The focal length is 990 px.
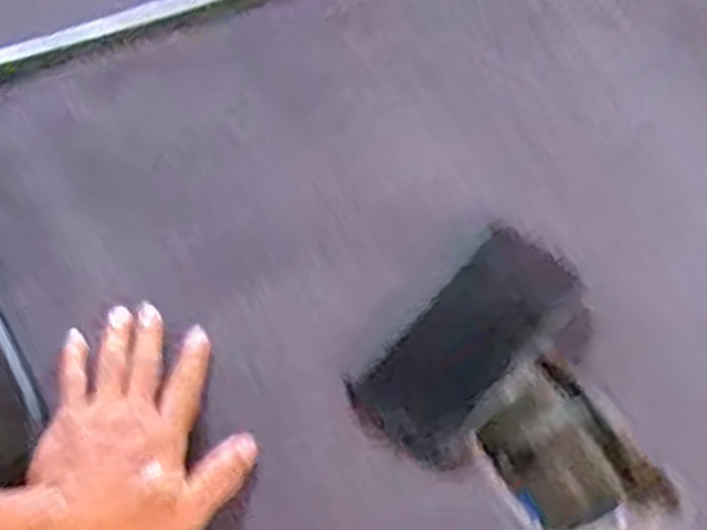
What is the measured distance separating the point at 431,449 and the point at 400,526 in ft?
0.17

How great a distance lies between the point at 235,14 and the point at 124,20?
0.278 feet

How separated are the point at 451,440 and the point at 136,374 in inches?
7.57

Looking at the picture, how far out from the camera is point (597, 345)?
2.178ft

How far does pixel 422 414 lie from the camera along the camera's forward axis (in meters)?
0.60

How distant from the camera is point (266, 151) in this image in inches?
29.06

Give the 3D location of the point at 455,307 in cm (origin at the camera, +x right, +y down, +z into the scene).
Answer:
(6.1, 2.8, 64.2)

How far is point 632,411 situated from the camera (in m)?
0.65

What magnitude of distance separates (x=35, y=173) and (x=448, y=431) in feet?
1.07

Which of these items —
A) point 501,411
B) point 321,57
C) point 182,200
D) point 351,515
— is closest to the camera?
point 351,515

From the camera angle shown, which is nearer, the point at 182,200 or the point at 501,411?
the point at 501,411

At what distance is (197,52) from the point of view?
29.50 inches

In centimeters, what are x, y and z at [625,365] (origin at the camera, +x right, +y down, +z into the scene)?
(16.6, 6.6, 66.1)

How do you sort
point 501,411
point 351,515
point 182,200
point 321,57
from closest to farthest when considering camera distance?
point 351,515 < point 501,411 < point 182,200 < point 321,57

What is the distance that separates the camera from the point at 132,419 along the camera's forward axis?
56.9cm

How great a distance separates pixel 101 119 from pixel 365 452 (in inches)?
11.96

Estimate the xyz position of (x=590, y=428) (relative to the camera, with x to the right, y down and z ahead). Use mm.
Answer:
(143, 103, 641)

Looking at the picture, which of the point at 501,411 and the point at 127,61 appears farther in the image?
the point at 127,61

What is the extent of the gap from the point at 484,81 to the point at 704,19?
0.19 m

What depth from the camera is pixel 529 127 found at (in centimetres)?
78.5

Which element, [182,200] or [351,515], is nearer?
[351,515]

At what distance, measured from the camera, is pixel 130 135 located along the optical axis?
27.59 inches

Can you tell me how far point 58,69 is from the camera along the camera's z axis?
0.72m
